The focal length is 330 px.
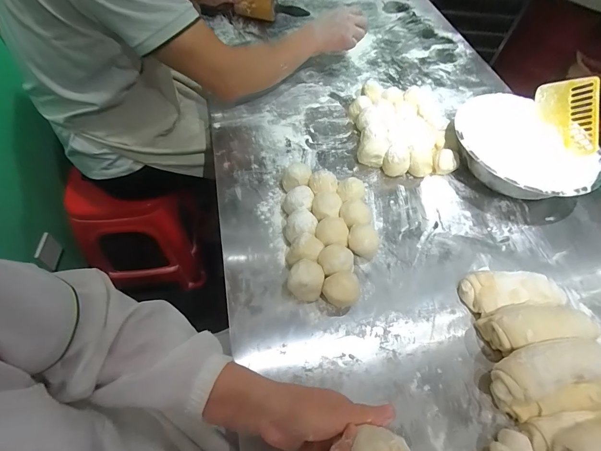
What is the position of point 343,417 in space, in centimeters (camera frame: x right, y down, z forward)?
(4.1, 18.3, 31.2)

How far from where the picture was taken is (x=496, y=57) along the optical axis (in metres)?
1.734

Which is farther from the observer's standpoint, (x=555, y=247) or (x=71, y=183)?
(x=71, y=183)

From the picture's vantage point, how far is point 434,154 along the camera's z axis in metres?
0.666

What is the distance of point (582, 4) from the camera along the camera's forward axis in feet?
4.791

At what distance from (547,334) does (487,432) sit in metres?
0.152

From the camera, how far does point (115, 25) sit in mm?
552

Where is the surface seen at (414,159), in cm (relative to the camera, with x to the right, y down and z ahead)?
(22.4, -13.0, 64.4)

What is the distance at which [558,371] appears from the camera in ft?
1.325

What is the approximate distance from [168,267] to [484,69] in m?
1.167

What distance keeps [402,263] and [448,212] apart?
0.154 meters

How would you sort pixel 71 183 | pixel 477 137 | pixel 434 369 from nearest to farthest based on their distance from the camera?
1. pixel 434 369
2. pixel 477 137
3. pixel 71 183

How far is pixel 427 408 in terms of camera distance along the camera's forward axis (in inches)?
17.35

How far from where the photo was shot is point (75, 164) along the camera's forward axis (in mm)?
799

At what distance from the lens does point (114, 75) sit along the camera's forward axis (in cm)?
65.6

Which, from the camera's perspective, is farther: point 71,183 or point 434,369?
point 71,183

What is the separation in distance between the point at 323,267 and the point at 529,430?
1.091 feet

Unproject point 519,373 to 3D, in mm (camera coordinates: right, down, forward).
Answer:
(278, 188, 414)

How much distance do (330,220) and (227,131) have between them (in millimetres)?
339

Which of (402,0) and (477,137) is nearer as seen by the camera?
(477,137)

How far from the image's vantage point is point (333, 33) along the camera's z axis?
2.393 ft

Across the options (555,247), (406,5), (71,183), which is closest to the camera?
(555,247)

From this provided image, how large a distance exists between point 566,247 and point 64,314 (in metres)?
0.770
